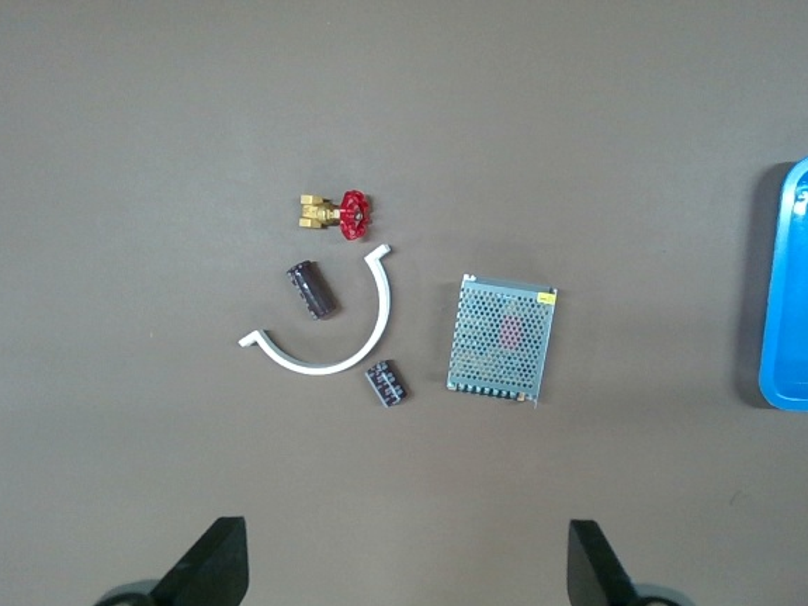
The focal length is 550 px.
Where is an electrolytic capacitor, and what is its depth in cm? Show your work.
Pixel: (304, 274)
Edge pixels: (297, 263), (328, 315)
Size in pixels = √((328 - 297)² + (315 - 263)²) = 61 px
Real size ≈ 6.5 cm
Depth = focal length × real size / size in pixels = 550 × 6.5 / 61 = 58.6 cm
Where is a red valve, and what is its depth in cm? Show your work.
Pixel: (354, 207)
Edge pixels: (354, 190), (354, 238)
Size in pixels = 238 - 190 = 48 px
Real size ≈ 4.9 cm
Depth = focal length × real size / size in pixels = 550 × 4.9 / 48 = 56.1 cm
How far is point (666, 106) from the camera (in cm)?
56.5
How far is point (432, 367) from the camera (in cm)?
62.3
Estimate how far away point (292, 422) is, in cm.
64.2
